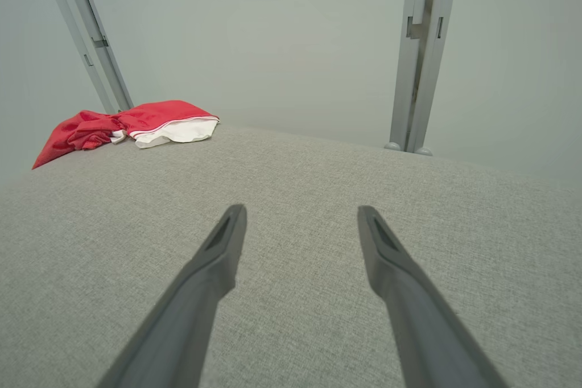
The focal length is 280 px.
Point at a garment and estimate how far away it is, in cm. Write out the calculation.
Pixel: (161, 122)
Edges: (47, 141), (209, 113)
Span in the image = sqrt((209 - 47)^2 + (141 - 113)^2) = 164 px
Physical span ≈ 30.3 cm
Distance from the camera = focal length * physical span / span in the image = 280 * 30.3 / 164 = 51.7 cm
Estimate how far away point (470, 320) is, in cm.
17.4
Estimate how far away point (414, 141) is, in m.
0.651
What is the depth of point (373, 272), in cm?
8.5
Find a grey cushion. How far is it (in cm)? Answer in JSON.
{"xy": [57, 258], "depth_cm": 26.3}
